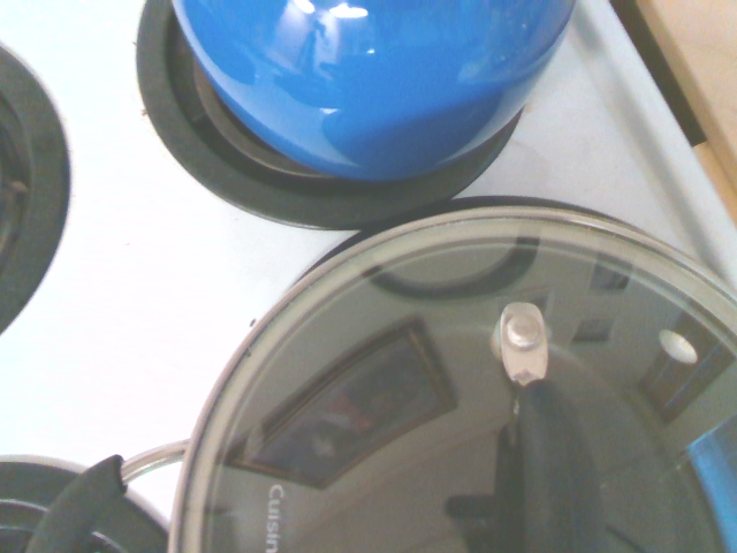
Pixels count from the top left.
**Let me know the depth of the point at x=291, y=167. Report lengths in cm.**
Around 35.6 cm.

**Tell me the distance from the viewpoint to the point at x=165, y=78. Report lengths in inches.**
Around 14.3 in.

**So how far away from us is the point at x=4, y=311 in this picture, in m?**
Around 0.335 m.

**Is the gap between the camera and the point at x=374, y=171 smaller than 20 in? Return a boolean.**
True

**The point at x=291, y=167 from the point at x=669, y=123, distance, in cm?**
Around 20.4 cm.

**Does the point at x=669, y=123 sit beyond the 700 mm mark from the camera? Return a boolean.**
False

